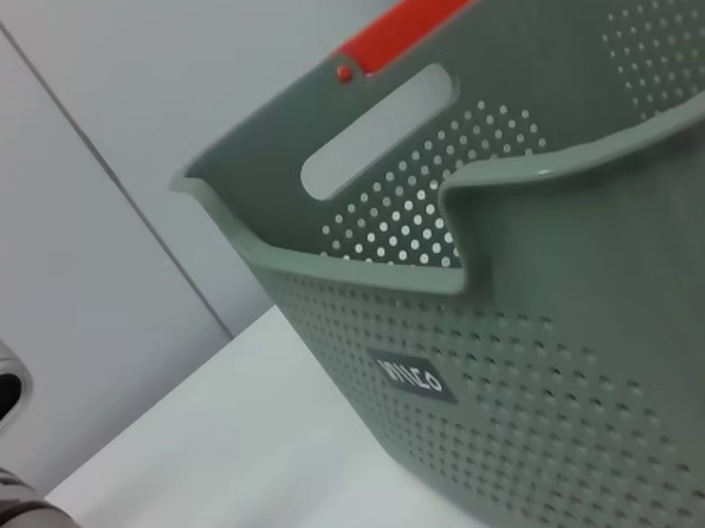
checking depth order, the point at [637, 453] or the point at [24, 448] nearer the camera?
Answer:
point at [637, 453]
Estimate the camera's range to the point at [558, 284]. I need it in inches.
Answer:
10.4
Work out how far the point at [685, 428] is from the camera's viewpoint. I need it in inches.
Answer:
10.7
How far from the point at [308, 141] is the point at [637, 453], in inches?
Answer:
11.9
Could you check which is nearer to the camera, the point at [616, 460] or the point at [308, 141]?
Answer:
point at [616, 460]
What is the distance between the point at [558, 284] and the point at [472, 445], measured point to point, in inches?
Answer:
5.6
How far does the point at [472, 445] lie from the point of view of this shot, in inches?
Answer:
15.4
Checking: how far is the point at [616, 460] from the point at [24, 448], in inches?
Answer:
25.4
